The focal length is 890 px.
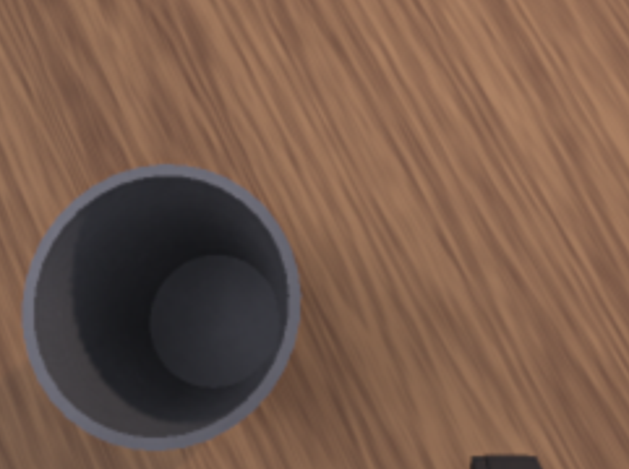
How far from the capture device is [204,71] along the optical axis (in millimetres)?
327

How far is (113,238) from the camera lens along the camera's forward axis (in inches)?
10.28

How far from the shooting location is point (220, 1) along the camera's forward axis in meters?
0.331

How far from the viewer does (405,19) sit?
12.78 inches

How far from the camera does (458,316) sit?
1.008 ft

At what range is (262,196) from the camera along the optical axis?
0.318m

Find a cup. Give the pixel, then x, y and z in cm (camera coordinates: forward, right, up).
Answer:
(160, 308), at (31.0, -5.3, -2.5)

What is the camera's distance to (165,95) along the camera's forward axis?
32.6 cm

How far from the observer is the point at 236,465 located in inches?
12.01
